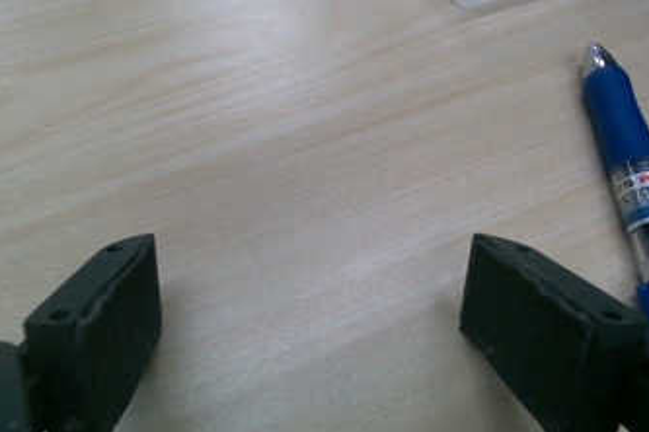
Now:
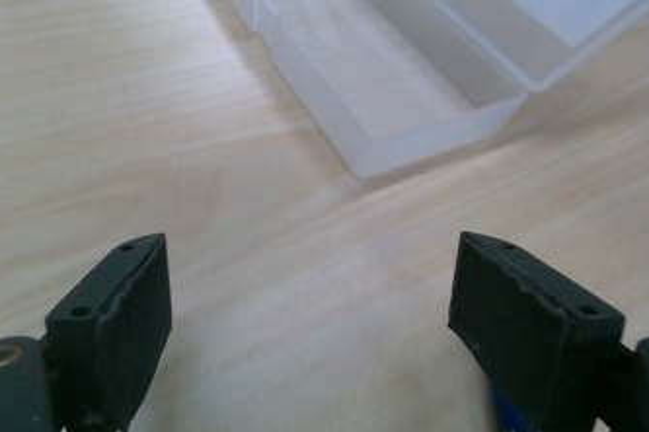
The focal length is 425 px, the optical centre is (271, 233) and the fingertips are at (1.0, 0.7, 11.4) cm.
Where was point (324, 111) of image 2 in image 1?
out of view
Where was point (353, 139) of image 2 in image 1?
out of view
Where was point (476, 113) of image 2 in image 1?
out of view
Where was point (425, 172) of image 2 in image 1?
[524, 4]
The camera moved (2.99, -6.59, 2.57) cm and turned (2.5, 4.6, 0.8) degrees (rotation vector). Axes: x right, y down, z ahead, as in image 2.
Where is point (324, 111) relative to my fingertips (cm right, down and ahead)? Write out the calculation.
In image 1: out of view, so can't triangulate
Depth ≈ 15.9 cm
Right of the camera = (x - centre x) * depth / focal length = (324 - 271) * 15.9 / 425 = 2.0 cm
Down from the camera = (y - centre y) * depth / focal length = (111 - 233) * 15.9 / 425 = -4.6 cm
From the fingertips = (right, down, depth) - fingertips = (2.0, -4.6, 15.9) - (1.0, 0.7, 11.4) = (1.0, -5.3, 4.5) cm
Would closing now pinch that exact spot? no
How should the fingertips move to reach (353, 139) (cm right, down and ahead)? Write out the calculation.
In image 1: out of view, so can't triangulate
Depth ≈ 15.0 cm
Right of the camera = (x - centre x) * depth / focal length = (353 - 271) * 15.0 / 425 = 2.9 cm
Down from the camera = (y - centre y) * depth / focal length = (139 - 233) * 15.0 / 425 = -3.3 cm
From the fingertips = (right, down, depth) - fingertips = (2.9, -3.3, 15.0) - (1.0, 0.7, 11.4) = (1.9, -4.0, 3.6) cm
Would closing now pinch that exact spot? no
